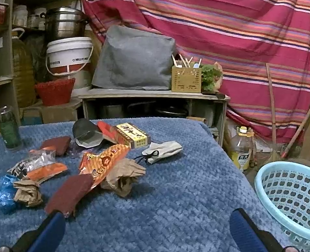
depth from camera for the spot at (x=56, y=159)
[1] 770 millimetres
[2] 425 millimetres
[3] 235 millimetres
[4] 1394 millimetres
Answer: 2
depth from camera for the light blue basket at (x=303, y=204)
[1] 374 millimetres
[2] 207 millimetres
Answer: 1
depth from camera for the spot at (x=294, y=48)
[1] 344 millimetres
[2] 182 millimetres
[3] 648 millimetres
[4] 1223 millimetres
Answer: 4
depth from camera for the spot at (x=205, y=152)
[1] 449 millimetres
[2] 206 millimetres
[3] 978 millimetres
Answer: 1
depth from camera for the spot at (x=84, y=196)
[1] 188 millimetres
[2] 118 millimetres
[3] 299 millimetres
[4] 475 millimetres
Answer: 3
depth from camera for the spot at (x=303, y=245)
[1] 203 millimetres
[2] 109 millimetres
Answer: 1
